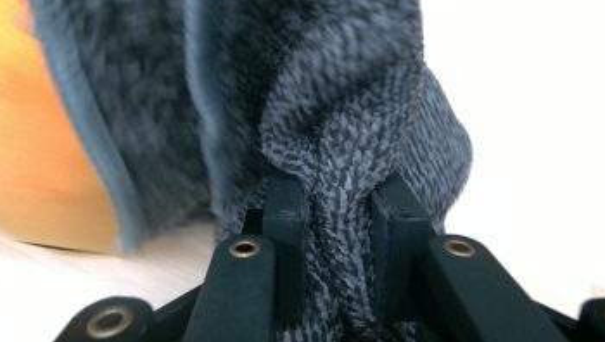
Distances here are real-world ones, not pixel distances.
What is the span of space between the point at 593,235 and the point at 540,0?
15.8cm

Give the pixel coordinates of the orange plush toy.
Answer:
[18, 113]

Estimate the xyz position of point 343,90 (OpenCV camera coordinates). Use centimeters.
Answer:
(0.9, -1.7, 8.0)

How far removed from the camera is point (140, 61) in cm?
8.2

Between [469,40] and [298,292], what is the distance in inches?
8.70

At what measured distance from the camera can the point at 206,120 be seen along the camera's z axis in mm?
84

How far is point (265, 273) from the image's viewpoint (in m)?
0.063

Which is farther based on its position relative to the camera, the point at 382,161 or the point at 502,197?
the point at 502,197

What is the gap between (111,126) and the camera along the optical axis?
8.8 cm

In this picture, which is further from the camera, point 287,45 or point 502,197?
point 502,197

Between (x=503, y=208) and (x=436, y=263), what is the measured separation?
15.5 cm

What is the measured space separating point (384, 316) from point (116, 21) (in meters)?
0.082

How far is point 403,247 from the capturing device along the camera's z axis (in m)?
0.074

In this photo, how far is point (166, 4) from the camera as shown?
3.03 inches

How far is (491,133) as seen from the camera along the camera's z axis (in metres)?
0.213

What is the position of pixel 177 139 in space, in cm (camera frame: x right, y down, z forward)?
(-3.2, -0.8, 9.5)

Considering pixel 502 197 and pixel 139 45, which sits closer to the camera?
pixel 139 45

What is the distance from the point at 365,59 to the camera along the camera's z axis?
7.7 cm
